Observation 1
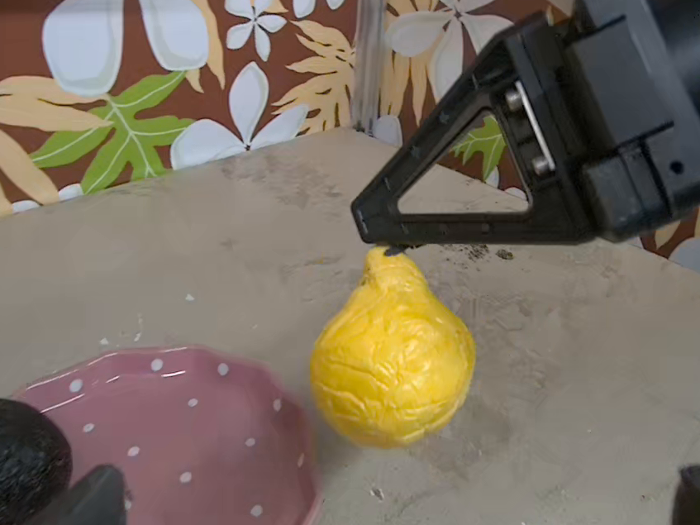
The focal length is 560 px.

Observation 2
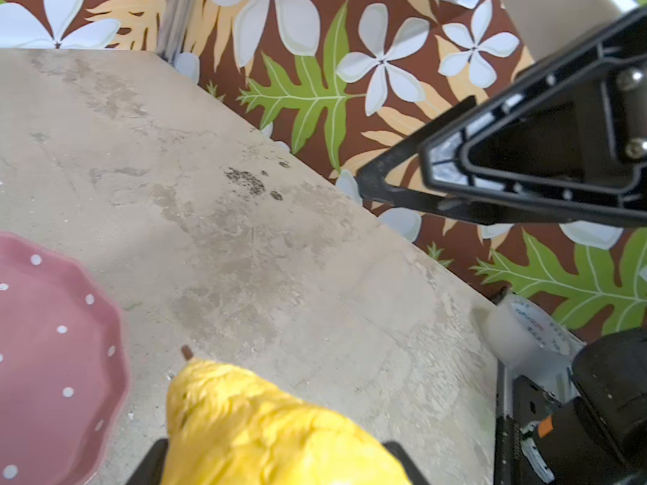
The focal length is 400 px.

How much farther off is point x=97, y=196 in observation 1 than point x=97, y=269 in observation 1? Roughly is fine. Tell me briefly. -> Depth difference is 4 inches.
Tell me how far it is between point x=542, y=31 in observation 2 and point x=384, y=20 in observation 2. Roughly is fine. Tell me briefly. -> Looks like 19 inches.
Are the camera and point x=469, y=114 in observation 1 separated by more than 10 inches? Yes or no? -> No.
